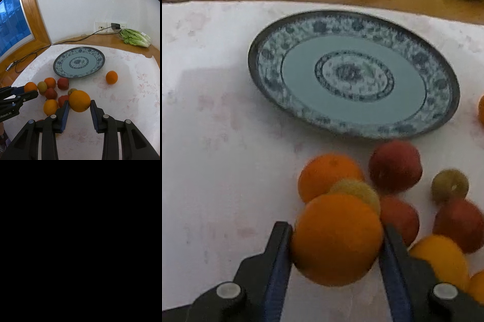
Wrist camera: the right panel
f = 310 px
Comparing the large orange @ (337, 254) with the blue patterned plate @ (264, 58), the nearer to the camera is the large orange.
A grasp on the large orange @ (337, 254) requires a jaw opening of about 3.2 cm.
